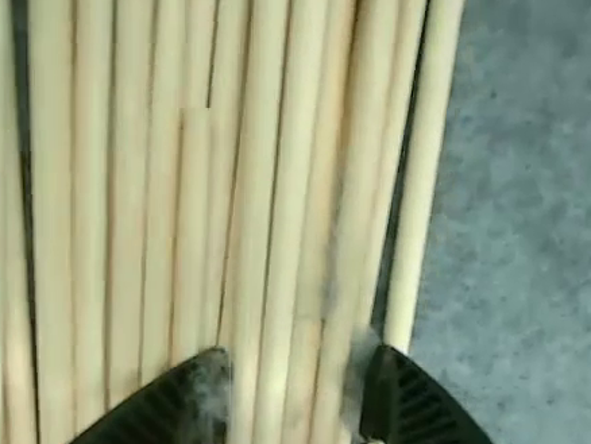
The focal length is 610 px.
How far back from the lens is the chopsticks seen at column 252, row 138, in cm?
12.6

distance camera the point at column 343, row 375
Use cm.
14.0

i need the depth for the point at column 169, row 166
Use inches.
5.0

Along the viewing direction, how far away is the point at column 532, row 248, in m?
0.138

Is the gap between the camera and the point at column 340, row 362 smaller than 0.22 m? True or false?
true

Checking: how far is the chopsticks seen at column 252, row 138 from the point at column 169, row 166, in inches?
0.7

